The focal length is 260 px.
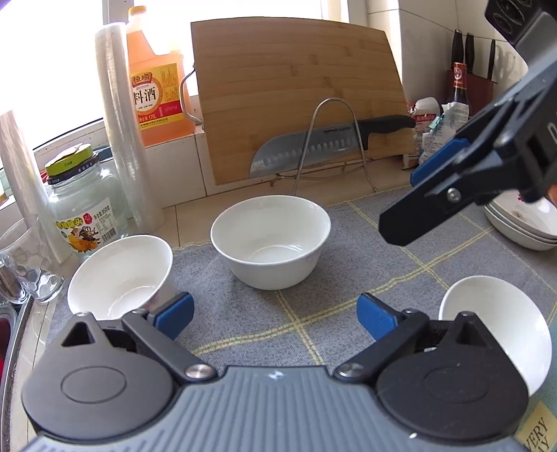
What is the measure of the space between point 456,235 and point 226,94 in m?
0.361

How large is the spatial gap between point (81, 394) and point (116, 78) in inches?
13.36

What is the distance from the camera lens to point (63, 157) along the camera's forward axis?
0.224 m

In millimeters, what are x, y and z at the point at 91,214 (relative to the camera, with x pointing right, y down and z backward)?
(-227, -24, -260)

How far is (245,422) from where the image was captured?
0.037 m

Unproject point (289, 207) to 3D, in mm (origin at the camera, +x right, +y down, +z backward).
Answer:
(15, -29, -280)

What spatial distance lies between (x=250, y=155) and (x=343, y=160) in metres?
0.141

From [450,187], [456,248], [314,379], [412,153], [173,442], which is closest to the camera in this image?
[173,442]

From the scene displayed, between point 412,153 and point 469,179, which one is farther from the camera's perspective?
point 412,153

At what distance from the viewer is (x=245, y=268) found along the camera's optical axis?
0.207 metres

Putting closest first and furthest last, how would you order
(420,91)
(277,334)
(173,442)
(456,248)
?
1. (173,442)
2. (277,334)
3. (456,248)
4. (420,91)

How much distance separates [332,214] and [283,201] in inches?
3.79

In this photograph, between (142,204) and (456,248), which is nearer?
(456,248)

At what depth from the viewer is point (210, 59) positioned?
0.287m

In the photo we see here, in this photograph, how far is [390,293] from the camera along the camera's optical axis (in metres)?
0.227

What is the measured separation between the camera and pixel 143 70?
0.953ft

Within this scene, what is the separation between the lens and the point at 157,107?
32.9 cm

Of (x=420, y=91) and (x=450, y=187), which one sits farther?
(x=420, y=91)

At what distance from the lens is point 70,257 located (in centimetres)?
30.8

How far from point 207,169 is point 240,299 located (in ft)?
0.823

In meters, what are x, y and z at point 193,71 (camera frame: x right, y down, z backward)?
(-0.113, -0.221, -0.289)

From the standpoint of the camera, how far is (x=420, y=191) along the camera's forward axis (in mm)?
90

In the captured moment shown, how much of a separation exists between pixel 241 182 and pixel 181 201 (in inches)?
4.23
